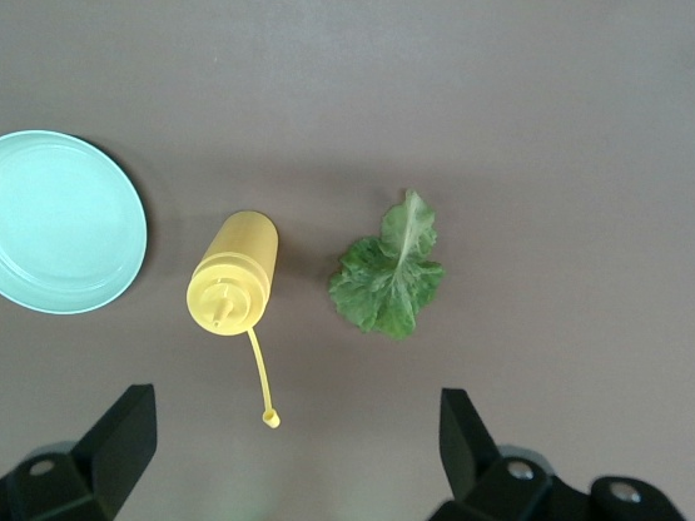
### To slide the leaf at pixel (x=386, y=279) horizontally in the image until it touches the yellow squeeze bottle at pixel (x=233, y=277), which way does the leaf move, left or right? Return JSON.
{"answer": "left"}

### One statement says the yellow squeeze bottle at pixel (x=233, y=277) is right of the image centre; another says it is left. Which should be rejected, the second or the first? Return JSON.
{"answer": "the first"}

